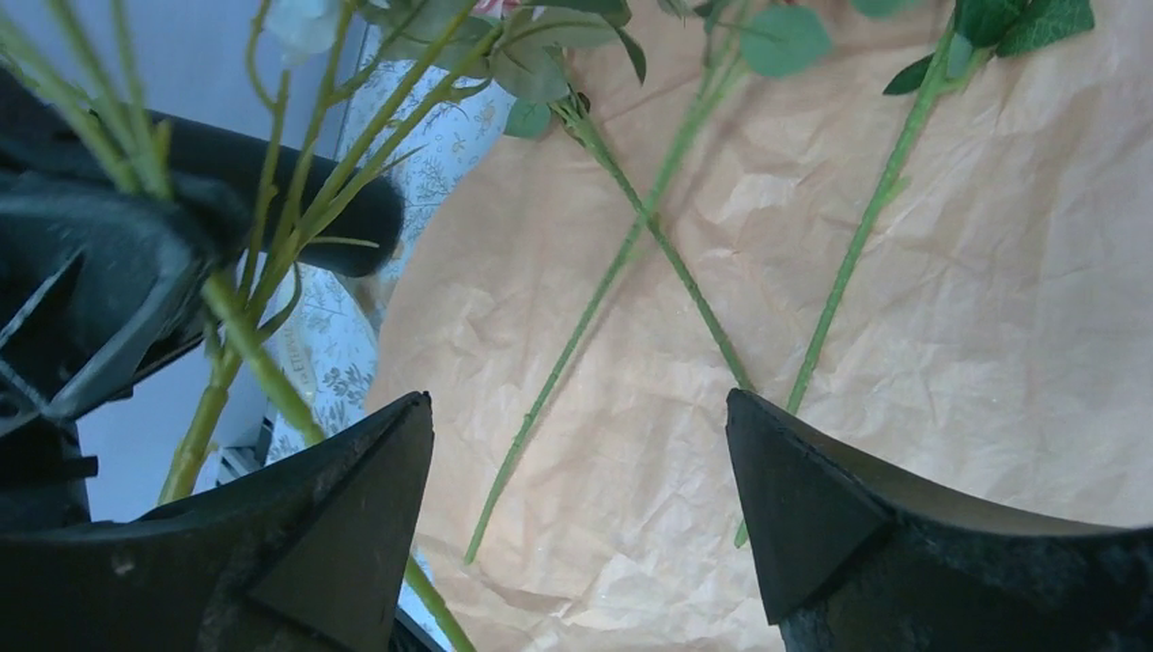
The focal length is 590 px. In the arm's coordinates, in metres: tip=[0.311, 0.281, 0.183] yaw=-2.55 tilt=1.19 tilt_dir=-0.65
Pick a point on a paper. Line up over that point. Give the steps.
Paper: at (982, 381)
Spot straight below the gripper: (808, 425)
Gap right in the picture ~ 0.073 m
Gap up in the picture ~ 0.015 m
Picture right, in the arm's axes = (cos(yaw), sin(yaw)) = (cos(-2.55), sin(-2.55)) = (-0.830, -0.558)
Picture up, in the arm's axes = (-sin(yaw), cos(yaw)) = (0.558, -0.830)
Move = gap right * picture right + gap up * picture up = 0.073 * (-0.830, -0.558) + 0.015 * (0.558, -0.830) = (-0.052, -0.053) m
Goal = tip + move = (0.311, 0.281) + (-0.052, -0.053) = (0.259, 0.228) m
Distance to move = sqrt((-0.052)**2 + (-0.053)**2) = 0.074 m
Lined up before moving (within 0.02 m)? 0.074 >= 0.02, so no
